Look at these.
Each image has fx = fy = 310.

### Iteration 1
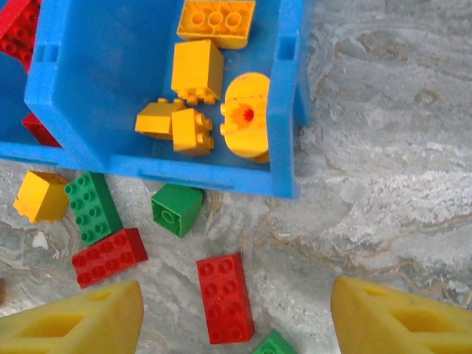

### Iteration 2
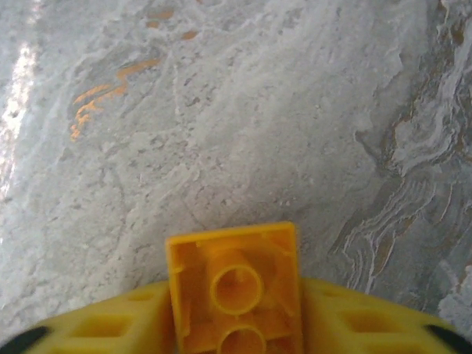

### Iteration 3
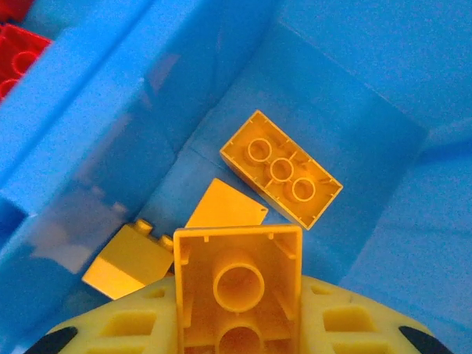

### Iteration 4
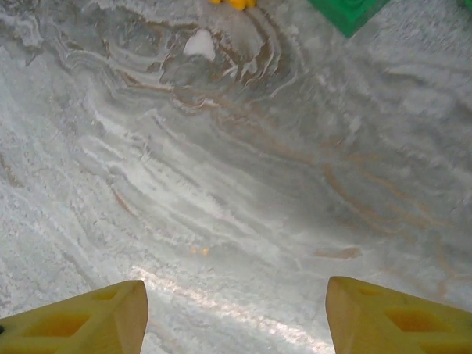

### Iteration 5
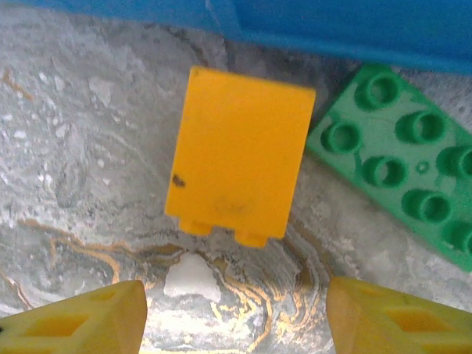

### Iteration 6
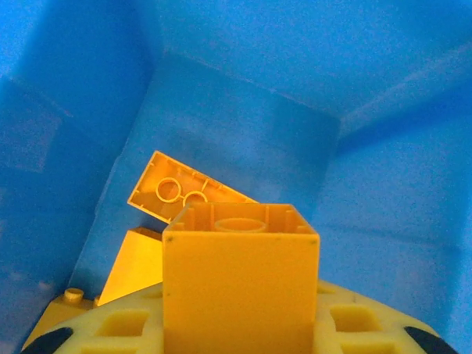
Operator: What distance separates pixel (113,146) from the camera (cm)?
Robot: 16.7
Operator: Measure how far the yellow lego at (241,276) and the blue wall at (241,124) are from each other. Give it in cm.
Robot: 14.7
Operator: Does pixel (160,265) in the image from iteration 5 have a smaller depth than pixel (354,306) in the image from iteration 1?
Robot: Nope.
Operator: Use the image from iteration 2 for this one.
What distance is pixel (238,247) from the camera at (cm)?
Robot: 8.3
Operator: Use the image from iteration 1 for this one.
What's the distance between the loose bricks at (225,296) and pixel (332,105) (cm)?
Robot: 17.0
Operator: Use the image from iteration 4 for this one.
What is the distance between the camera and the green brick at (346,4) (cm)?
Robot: 15.3
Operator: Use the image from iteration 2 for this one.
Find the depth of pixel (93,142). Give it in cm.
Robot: 8.7
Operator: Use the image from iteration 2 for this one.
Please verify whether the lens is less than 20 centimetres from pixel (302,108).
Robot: Yep.
